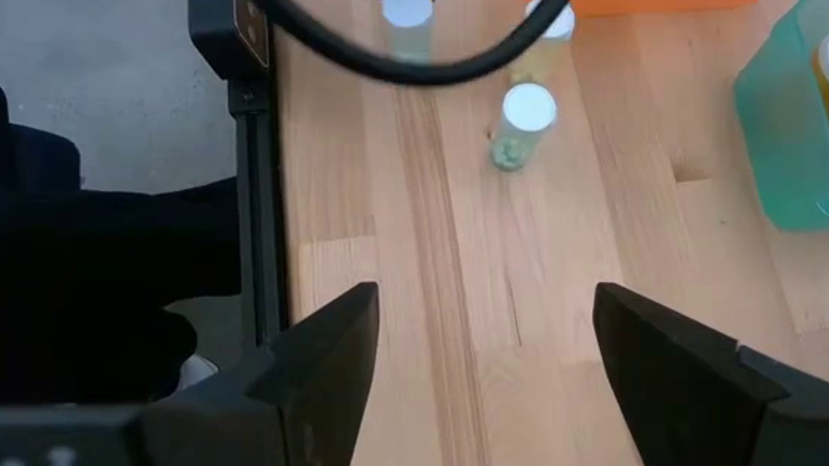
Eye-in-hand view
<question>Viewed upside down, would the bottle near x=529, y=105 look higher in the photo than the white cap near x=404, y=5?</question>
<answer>yes</answer>
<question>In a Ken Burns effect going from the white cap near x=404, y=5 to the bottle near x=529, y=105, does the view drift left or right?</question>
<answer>right</answer>
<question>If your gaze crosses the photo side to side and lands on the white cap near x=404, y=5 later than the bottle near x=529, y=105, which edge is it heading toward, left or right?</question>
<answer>left</answer>
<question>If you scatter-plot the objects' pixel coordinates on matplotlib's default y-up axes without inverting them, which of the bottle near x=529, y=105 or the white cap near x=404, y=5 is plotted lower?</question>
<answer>the white cap</answer>
